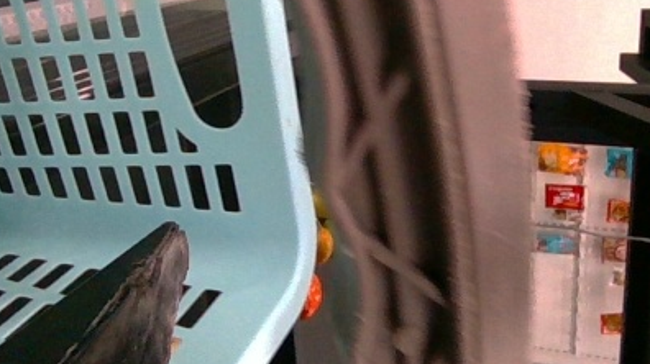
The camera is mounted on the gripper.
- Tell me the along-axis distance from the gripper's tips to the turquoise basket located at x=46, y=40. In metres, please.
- ~0.192 m
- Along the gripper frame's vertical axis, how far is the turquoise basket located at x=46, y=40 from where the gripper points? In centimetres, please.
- 4.8 cm down
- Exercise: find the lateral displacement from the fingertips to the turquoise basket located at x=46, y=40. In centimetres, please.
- 16.2 cm left
